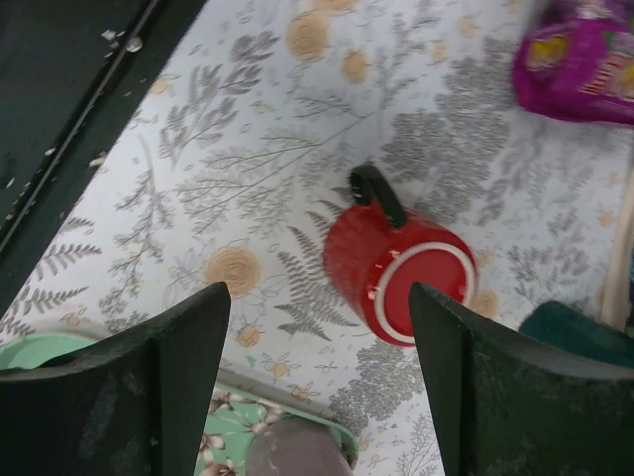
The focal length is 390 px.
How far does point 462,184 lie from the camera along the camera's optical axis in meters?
0.327

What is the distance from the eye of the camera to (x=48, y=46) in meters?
0.223

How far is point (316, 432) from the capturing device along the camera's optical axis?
0.326 m

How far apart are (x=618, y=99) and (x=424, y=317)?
0.881 feet

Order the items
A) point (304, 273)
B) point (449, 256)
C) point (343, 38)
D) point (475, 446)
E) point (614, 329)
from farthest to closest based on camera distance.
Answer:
point (614, 329) > point (304, 273) > point (343, 38) > point (449, 256) > point (475, 446)

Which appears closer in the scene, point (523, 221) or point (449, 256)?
point (449, 256)

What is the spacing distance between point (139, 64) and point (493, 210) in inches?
11.74

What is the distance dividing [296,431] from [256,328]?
0.095 meters

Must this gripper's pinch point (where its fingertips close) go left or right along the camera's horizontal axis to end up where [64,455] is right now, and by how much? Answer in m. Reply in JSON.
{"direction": "left", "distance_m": 0.039}

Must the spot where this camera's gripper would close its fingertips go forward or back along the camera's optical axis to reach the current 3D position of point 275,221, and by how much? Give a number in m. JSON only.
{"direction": "forward", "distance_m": 0.144}

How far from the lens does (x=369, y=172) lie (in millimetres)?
266

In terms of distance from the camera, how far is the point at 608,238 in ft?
1.285

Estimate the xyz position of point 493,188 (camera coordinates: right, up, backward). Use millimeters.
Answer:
(151, 46, -336)

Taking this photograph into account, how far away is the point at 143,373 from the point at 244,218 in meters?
0.211

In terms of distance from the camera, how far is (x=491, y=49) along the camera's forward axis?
299mm

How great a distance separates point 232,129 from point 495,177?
22.3 centimetres

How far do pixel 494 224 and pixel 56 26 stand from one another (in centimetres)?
35.1

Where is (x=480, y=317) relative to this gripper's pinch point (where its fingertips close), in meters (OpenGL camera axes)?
(0.043, 0.000, 0.049)

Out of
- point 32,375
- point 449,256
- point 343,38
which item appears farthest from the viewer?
point 343,38

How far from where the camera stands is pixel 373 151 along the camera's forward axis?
0.297 meters

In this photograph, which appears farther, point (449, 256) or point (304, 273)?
point (304, 273)

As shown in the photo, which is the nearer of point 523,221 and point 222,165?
point 222,165

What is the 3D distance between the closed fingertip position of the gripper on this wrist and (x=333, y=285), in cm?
16.2

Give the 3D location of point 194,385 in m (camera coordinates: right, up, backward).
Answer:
(-0.036, -0.041, -0.110)

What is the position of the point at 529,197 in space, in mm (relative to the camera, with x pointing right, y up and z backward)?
(189, 40, -350)

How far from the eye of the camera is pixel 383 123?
11.53 inches

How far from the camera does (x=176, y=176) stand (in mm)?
264
